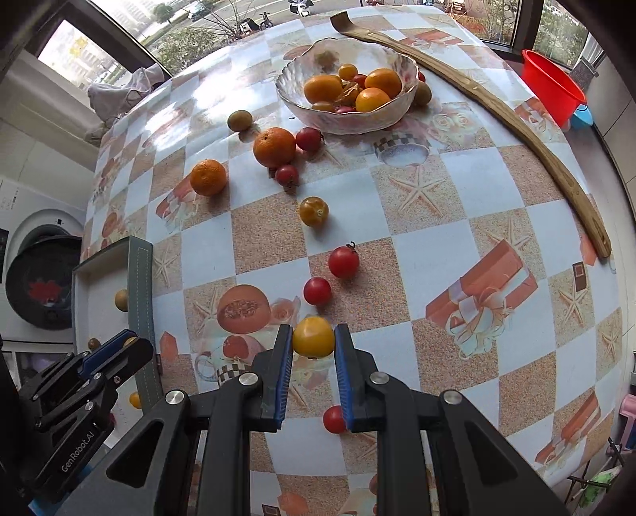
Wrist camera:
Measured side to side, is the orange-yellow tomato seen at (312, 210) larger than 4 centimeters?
no
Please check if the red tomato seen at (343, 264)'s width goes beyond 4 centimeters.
no
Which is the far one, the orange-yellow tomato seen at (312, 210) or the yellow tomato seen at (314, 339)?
the orange-yellow tomato
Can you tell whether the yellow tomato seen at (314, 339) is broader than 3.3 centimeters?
no
